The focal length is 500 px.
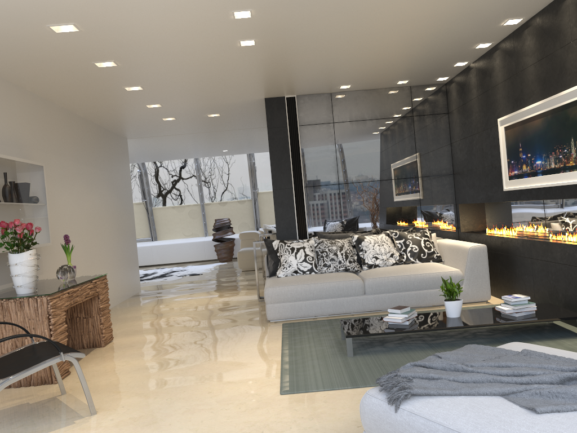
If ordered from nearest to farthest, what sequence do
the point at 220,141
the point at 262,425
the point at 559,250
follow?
the point at 262,425 → the point at 559,250 → the point at 220,141

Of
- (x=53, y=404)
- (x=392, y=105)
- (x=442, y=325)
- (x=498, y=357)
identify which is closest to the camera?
(x=498, y=357)

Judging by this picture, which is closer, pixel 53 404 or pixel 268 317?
pixel 53 404

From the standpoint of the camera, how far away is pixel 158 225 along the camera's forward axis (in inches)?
591

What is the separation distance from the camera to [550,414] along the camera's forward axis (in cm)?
180

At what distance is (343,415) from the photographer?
120 inches

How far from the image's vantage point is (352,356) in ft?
13.7

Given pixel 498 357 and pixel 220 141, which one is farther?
pixel 220 141

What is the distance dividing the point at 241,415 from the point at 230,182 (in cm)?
1193

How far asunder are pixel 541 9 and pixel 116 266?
22.5 feet

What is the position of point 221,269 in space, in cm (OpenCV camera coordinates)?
(-165, 129, 1226)

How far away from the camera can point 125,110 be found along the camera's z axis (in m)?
7.14

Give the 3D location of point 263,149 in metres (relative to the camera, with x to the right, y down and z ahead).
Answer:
(-0.64, -1.71, 12.82)

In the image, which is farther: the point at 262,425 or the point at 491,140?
the point at 491,140

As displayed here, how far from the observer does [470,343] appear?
167 inches

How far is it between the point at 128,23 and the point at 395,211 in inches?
175

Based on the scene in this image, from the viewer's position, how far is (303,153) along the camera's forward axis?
280 inches

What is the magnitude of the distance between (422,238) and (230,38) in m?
3.57

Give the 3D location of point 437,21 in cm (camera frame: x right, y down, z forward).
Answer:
(139, -181, 465)

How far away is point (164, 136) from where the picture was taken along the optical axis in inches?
378

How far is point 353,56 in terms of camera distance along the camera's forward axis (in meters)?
5.49

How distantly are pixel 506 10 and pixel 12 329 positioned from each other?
511cm

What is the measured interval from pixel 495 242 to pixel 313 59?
3037mm
